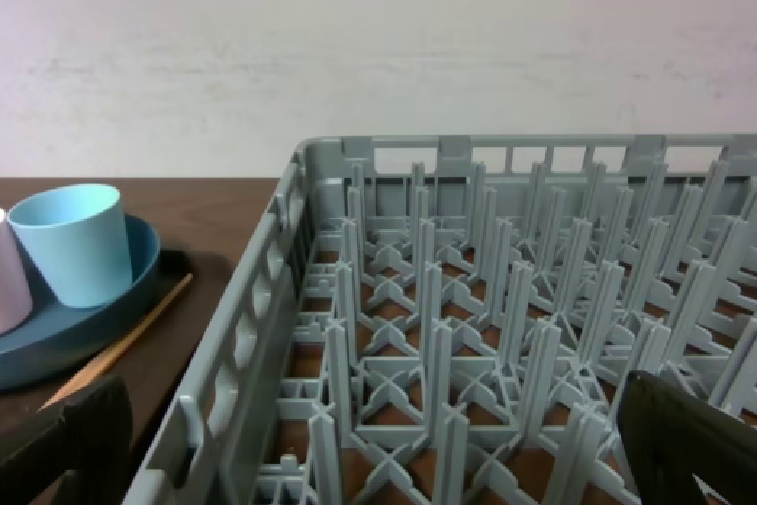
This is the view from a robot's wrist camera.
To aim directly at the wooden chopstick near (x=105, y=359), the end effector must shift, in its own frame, down.
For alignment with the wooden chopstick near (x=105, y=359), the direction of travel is left.
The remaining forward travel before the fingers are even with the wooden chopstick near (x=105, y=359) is 8 inches.
